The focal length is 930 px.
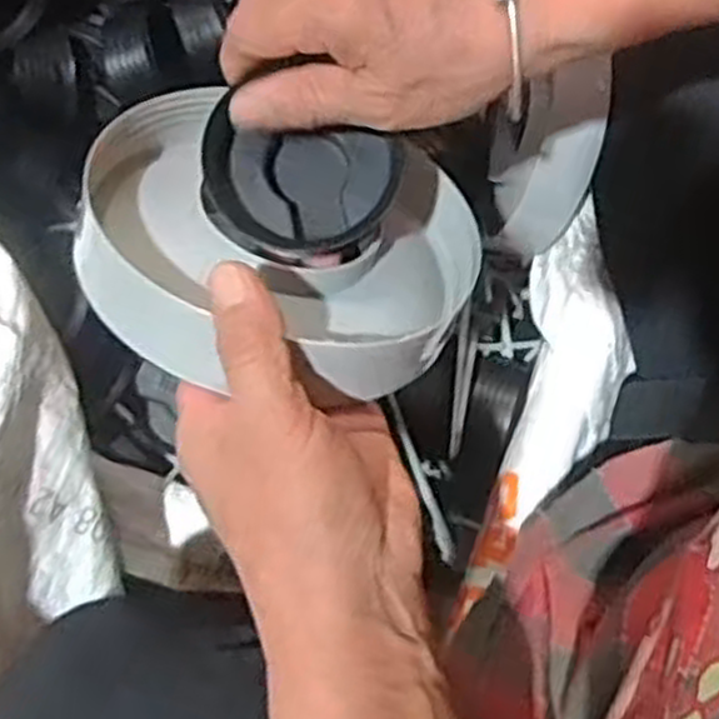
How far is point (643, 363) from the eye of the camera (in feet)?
1.666

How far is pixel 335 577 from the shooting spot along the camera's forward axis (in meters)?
0.295

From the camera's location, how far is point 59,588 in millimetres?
481

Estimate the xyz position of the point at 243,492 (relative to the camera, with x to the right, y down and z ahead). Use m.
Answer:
(-0.034, 0.038, 0.304)

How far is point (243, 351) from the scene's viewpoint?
0.301 m

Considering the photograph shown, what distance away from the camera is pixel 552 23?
11.99 inches

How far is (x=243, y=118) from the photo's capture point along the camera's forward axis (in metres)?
0.340

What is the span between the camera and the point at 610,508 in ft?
1.533

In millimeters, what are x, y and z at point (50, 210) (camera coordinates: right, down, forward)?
(-173, -89, 545)

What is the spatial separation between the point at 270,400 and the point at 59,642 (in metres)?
0.181

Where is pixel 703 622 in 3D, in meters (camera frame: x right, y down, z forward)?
(0.096, 0.071, 0.266)

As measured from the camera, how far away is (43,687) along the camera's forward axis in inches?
15.59

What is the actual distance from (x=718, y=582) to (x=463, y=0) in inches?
7.84

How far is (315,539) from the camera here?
293 mm
